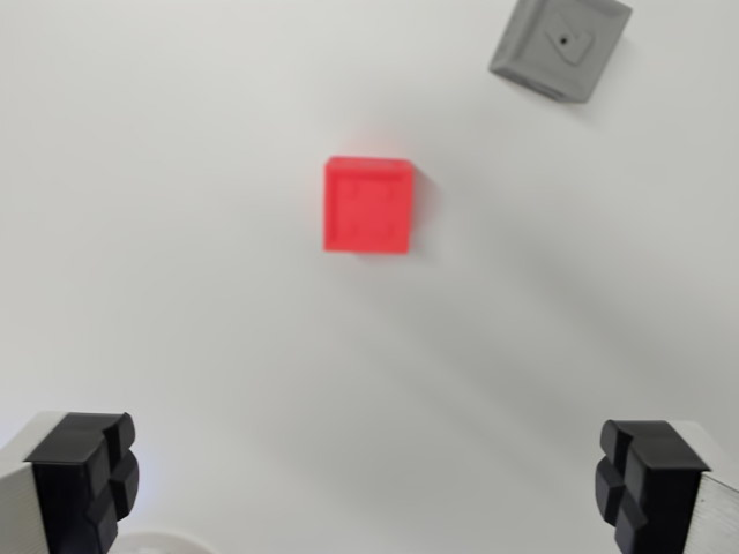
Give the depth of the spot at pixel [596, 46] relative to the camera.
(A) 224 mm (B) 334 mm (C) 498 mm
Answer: (B)
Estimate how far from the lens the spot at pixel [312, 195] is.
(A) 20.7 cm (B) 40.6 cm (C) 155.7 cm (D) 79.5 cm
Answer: (B)
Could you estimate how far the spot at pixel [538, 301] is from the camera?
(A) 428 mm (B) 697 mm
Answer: (A)
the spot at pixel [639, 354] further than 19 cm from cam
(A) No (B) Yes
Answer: (B)
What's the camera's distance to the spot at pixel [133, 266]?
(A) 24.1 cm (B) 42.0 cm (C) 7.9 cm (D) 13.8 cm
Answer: (B)
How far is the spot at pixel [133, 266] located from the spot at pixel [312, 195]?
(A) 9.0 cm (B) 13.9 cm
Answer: (B)
